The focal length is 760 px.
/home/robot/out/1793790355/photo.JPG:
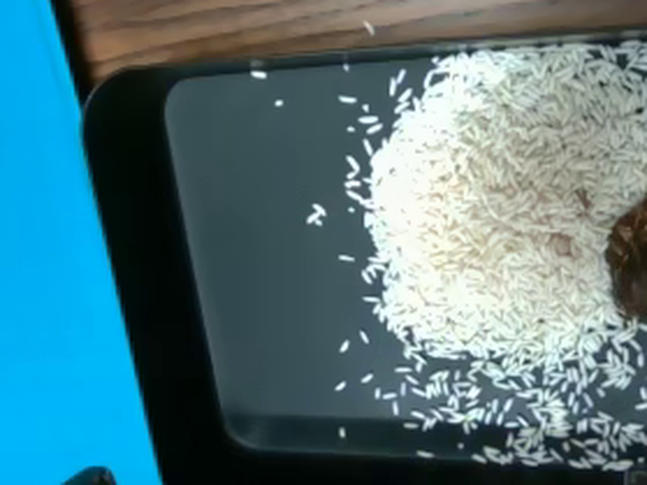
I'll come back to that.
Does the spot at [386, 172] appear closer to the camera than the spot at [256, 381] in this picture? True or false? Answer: True
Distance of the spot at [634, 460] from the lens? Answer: 0.289 m
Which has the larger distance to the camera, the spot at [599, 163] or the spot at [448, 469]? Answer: The spot at [448, 469]
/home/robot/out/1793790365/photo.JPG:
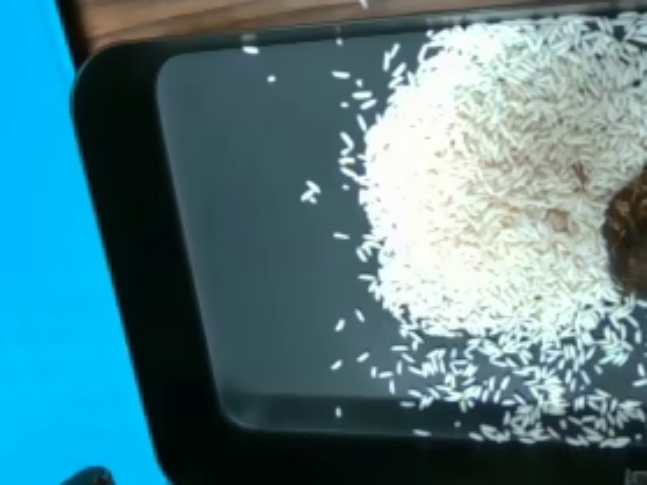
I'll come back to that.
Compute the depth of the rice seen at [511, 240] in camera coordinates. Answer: 0.266 m
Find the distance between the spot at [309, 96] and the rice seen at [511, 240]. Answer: 0.089 m
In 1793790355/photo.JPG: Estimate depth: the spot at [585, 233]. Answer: 0.260 m
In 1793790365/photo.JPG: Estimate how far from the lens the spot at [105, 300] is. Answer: 0.333 m
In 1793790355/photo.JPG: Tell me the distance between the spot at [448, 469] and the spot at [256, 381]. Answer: 0.089 m
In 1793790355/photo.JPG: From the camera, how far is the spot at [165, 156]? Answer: 0.295 m
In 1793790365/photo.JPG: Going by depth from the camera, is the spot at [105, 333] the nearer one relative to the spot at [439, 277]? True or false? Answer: False
